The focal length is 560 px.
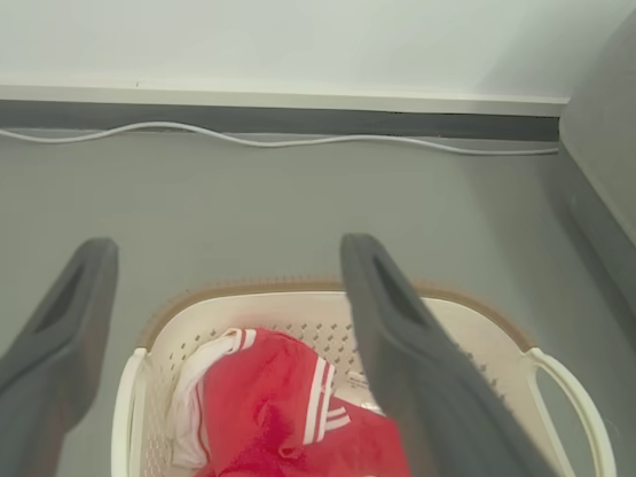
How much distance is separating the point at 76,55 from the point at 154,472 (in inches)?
21.45

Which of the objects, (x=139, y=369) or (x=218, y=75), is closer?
(x=139, y=369)

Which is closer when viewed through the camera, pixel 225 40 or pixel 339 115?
pixel 225 40

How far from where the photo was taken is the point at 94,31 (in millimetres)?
675

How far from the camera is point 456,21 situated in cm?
74.7

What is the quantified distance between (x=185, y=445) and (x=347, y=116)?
53.3 cm

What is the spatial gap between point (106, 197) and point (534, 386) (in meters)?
0.525

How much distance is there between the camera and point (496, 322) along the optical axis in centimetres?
47.0

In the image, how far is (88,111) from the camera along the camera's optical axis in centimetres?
75.6

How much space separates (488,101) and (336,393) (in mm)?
515

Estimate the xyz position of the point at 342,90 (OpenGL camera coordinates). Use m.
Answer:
(0.035, 0.213, -0.805)

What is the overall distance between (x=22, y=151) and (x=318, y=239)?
1.392 feet

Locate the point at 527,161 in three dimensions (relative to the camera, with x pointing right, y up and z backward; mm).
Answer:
(313, 118, -884)

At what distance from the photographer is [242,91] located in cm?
77.4

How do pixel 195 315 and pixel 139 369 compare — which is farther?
pixel 195 315

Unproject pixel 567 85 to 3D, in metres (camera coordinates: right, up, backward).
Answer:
(0.366, 0.227, -0.863)

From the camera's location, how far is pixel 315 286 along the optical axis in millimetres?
451

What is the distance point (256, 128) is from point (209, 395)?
0.464m

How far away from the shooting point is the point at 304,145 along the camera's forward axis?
32.57 inches

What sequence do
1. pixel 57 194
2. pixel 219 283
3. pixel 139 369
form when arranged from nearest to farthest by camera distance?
pixel 139 369
pixel 219 283
pixel 57 194

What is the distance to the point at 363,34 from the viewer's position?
74.1cm

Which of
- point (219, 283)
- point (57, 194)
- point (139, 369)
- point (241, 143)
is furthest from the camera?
point (241, 143)

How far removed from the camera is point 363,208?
0.760 meters
